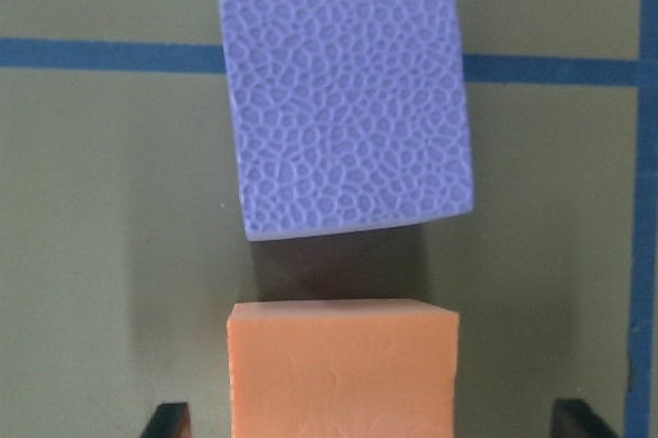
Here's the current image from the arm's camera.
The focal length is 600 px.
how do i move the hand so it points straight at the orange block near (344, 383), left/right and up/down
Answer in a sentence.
Shift it 7 millimetres to the left and 10 millimetres up.
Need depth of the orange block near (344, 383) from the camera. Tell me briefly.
154 millimetres, roughly.
